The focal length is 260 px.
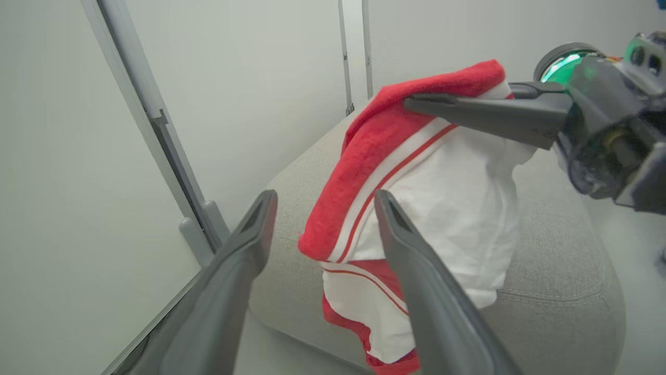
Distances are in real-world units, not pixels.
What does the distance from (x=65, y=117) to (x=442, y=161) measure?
1.944ft

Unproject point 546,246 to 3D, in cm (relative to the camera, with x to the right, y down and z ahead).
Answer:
(24.2, 7.7, 28.2)

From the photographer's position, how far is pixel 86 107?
43.6 cm

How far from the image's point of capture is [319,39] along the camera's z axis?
1.139m

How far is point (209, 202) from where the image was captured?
0.701m

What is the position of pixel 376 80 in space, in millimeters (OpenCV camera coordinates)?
(243, -556, 1433)

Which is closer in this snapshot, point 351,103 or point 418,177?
point 418,177

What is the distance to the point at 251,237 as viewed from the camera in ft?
0.265

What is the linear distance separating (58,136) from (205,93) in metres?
0.323

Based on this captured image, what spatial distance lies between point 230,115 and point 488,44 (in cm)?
112.7

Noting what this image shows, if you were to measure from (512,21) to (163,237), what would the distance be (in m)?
1.465

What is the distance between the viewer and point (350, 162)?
6.75 inches

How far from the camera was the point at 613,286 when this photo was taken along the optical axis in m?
0.253

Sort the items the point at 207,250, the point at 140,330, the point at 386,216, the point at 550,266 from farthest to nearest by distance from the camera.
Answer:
the point at 207,250
the point at 140,330
the point at 550,266
the point at 386,216

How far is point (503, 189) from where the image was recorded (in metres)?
0.158

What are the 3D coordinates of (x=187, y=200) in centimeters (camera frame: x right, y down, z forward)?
(-37.5, 5.6, 64.3)

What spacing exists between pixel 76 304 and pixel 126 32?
0.530m

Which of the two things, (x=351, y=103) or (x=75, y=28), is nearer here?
(x=75, y=28)

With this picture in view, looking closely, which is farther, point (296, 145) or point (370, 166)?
point (296, 145)

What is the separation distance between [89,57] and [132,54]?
0.265 ft

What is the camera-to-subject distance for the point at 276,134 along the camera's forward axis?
37.02 inches

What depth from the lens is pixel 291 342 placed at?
0.575 meters

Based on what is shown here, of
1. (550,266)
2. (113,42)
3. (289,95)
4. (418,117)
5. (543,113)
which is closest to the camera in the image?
(543,113)
